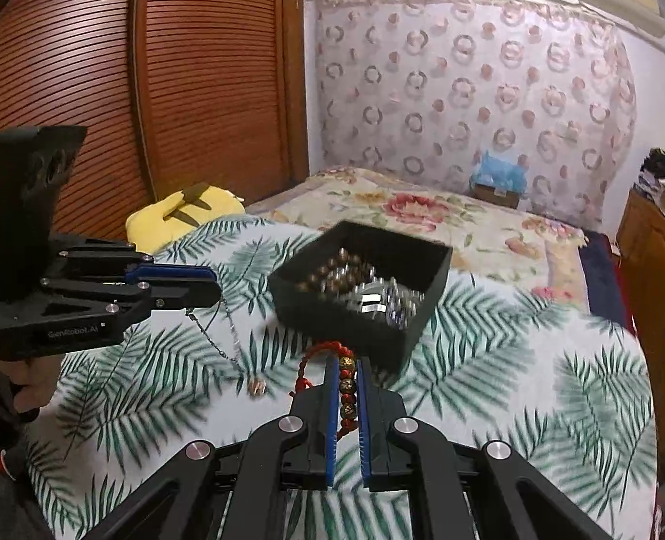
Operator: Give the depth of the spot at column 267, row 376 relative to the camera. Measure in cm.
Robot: Estimated at 23.3 centimeters.
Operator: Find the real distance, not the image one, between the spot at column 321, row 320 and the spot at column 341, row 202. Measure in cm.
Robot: My estimate is 103.3 centimeters.
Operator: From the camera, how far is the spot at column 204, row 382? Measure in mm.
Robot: It's about 228 millimeters away.
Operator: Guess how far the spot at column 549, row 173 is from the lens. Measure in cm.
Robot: The camera is 150.0 centimeters from the spot at column 549, row 173.
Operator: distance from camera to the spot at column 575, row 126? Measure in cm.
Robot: It's roughly 123.9 centimeters from the lens.
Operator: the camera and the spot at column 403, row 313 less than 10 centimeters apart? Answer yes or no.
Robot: No
